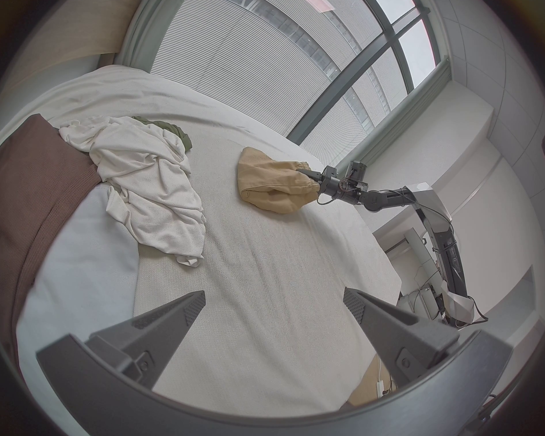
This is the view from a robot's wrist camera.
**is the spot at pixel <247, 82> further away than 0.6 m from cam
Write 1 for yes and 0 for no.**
1

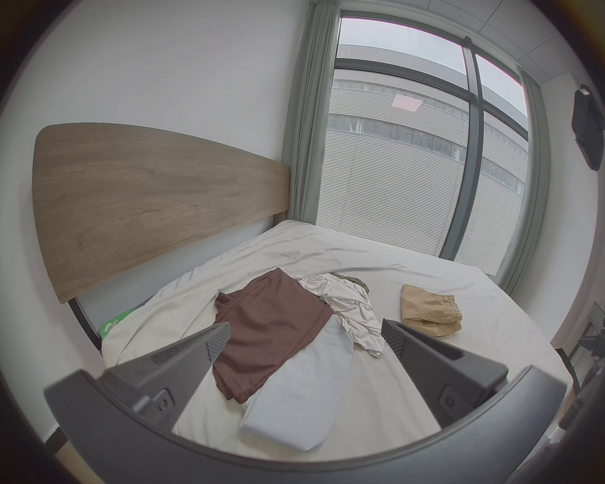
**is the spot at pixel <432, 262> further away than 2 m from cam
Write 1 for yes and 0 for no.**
0

